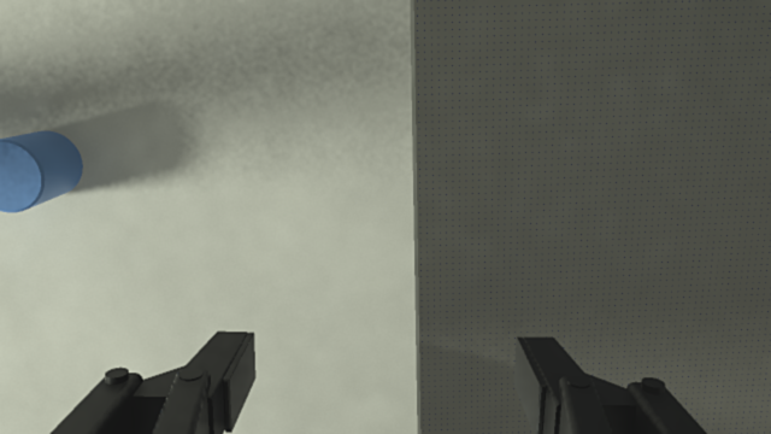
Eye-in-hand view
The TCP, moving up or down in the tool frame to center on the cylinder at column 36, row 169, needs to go 3.0 cm up.
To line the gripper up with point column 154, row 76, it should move 10.9 cm left and 6.8 cm up.
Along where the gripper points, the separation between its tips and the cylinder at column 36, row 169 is 11.4 cm.
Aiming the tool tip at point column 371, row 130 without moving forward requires 0.8 cm left and 4.3 cm up.
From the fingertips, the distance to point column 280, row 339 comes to 17.8 cm.
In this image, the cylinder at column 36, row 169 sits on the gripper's left.
